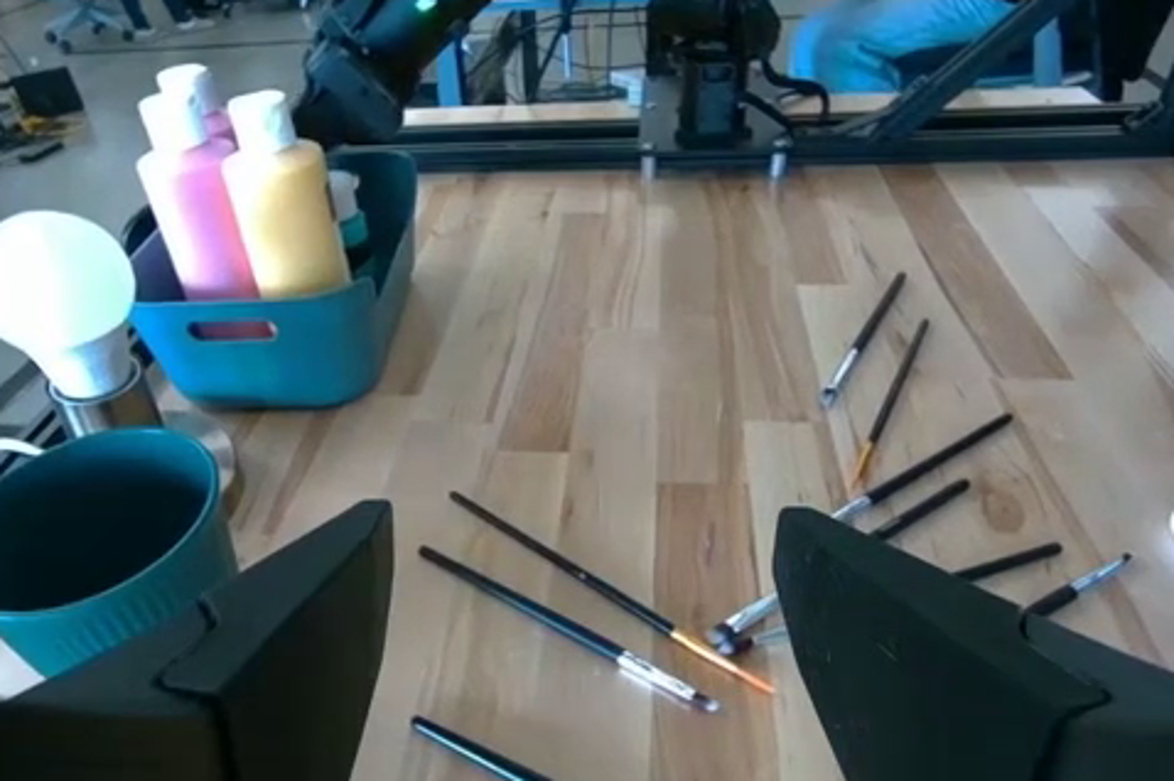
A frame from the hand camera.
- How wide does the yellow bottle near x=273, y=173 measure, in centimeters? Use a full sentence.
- The true width of the yellow bottle near x=273, y=173 is 4.5 cm.
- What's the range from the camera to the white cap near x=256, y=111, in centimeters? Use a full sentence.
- The white cap near x=256, y=111 lies at roughly 37.1 cm from the camera.
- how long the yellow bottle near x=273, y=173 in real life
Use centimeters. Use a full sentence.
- Measured along its longest side, the yellow bottle near x=273, y=173 is about 9.7 cm.
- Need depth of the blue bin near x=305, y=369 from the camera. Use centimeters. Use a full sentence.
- From the lens, the blue bin near x=305, y=369 is about 42.7 cm away.
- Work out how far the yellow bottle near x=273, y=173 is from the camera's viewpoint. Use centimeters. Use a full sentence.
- Seen from the camera, the yellow bottle near x=273, y=173 lies at a depth of 37.8 cm.
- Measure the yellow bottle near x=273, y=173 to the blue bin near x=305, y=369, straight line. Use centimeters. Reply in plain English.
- Straight-line distance, the yellow bottle near x=273, y=173 to the blue bin near x=305, y=369: 10.3 cm.
